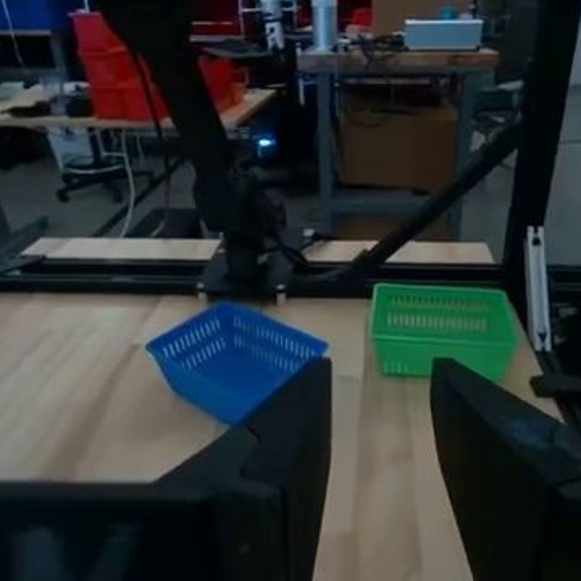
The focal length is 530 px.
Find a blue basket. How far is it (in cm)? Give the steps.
Pixel: (231, 354)
Edge pixels: (180, 393), (272, 319)
Apparent size = √((272 − 180)² + (393 − 319)²) = 118 px
Actual size ≈ 12.1 cm
Depth = focal length × actual size / apparent size = 530 × 12.1 / 118 = 54.3 cm
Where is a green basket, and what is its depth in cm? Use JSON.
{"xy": [431, 321], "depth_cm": 63.2}
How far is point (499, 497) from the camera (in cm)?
7.3
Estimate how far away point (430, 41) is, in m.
2.055
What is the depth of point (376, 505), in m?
0.428
